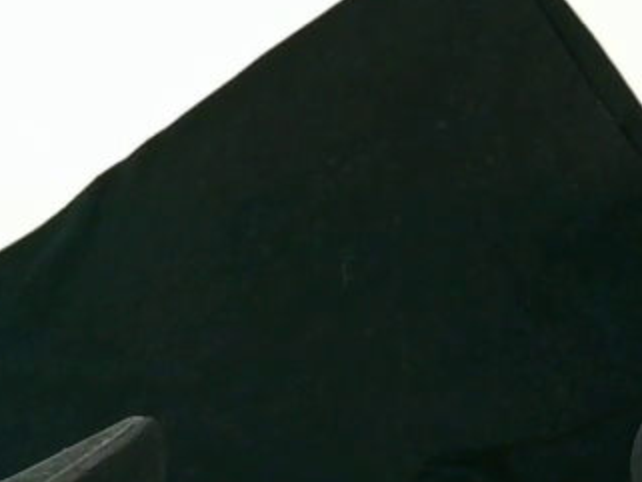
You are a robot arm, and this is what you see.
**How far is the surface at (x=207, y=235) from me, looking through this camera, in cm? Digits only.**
39.6

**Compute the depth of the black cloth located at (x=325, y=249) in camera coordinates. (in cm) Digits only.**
36.1

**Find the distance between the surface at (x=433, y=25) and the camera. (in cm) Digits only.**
36.5

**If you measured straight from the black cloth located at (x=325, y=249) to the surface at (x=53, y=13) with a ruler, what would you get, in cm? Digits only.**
24.9

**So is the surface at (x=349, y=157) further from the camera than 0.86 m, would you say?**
no

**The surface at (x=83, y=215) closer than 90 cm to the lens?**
yes

